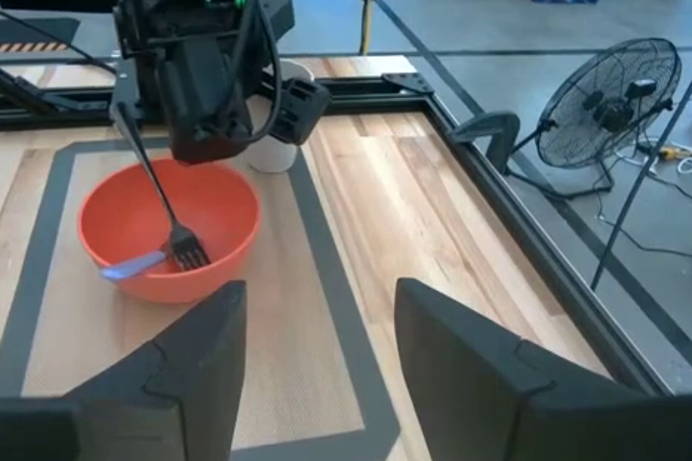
(1) When the metal fork at pixel x=187, y=251 is dragged toward the photo's centre, which side of it leads, right or left?
Solution: right
(2) Of two statements, 'the metal fork at pixel x=187, y=251 is left of the centre' and 'the metal fork at pixel x=187, y=251 is right of the centre', which is true, the first or the second?
Solution: the first
